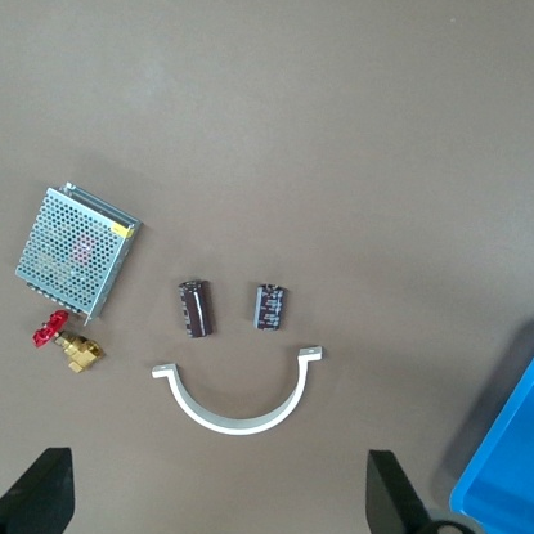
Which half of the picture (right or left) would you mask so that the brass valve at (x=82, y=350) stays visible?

right

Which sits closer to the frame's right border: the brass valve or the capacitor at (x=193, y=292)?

the capacitor

